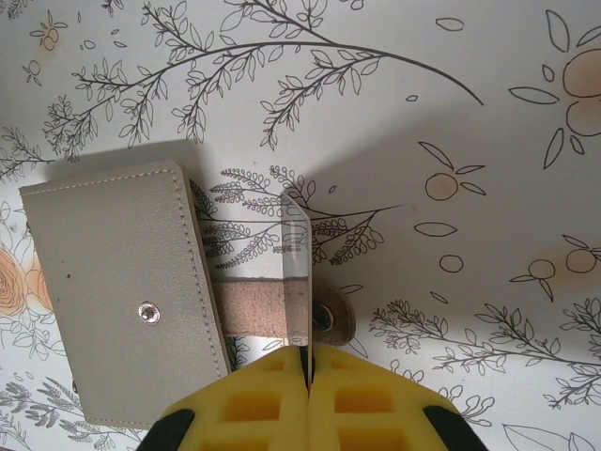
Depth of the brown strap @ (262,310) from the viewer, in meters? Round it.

0.13 m

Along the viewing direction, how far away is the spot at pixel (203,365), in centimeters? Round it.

13 cm

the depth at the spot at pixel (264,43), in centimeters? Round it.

11 cm

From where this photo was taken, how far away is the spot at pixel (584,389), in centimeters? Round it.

10 cm

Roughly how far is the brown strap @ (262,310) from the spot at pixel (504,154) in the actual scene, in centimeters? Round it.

9 cm

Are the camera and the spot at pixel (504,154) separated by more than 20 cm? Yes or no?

no

